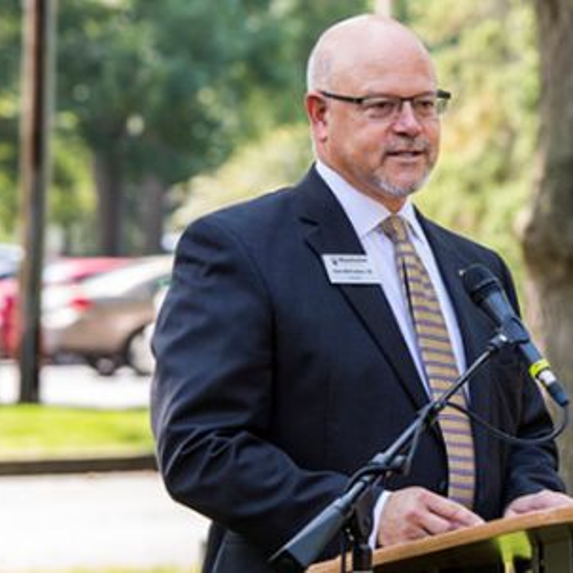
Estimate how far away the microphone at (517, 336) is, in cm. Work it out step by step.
Opposite edges: (464, 268), (568, 405)
Real size parallel to the image plane ≈ 29.9 cm
Size in the image = √((568 − 464)² + (405 − 268)²) = 172 px
Focal length ≈ 2280 px
Depth = focal length × real size ÷ size in the image = 2280 × 29.9 ÷ 172 = 396.3 cm
